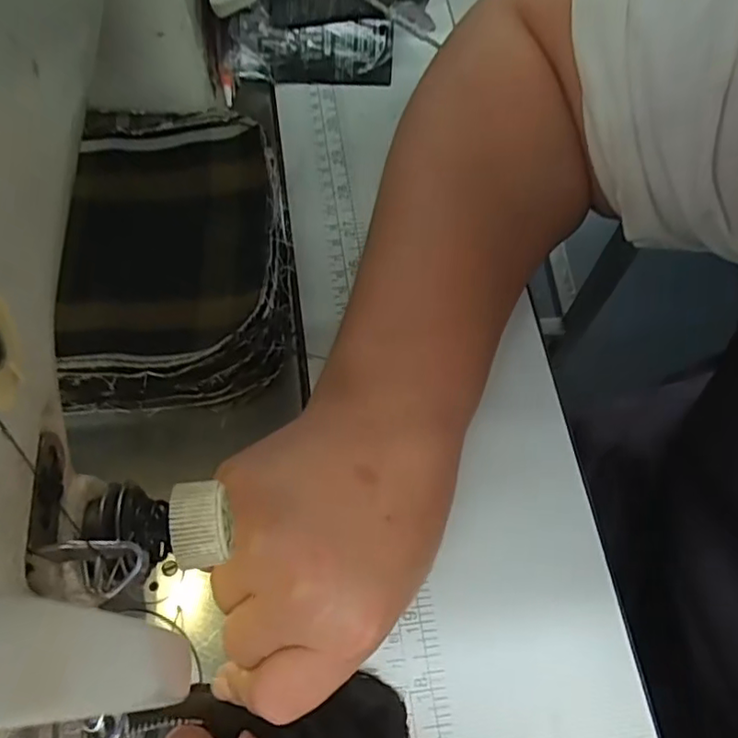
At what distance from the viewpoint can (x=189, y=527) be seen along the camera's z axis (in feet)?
0.434

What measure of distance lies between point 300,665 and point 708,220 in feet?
0.771

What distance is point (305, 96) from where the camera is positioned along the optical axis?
0.367 metres

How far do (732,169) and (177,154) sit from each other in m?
0.228

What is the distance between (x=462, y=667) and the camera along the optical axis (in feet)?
0.780

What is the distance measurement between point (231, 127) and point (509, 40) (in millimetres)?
121

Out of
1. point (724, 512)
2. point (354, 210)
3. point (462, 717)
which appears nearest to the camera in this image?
point (462, 717)

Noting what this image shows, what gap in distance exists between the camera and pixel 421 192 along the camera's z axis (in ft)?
0.878

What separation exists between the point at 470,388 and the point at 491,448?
0.049 meters

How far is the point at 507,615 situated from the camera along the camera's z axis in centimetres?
24.7

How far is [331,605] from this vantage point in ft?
0.588

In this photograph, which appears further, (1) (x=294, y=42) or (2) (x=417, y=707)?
(1) (x=294, y=42)

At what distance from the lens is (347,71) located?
14.37 inches

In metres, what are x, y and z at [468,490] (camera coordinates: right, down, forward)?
(0.044, 0.054, 0.270)

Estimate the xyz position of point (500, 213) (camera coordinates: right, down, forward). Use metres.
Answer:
(0.057, -0.066, 0.272)

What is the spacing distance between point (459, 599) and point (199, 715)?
0.369 feet

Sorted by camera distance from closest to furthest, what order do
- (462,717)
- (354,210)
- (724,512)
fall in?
(462,717) → (724,512) → (354,210)

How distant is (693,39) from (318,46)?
0.199 m

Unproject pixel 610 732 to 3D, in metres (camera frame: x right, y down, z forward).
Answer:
(0.094, 0.141, 0.229)

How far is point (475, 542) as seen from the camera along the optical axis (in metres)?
0.260

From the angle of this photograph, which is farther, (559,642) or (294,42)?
(294,42)

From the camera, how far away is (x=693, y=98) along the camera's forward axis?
245 mm

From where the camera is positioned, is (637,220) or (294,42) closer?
(637,220)
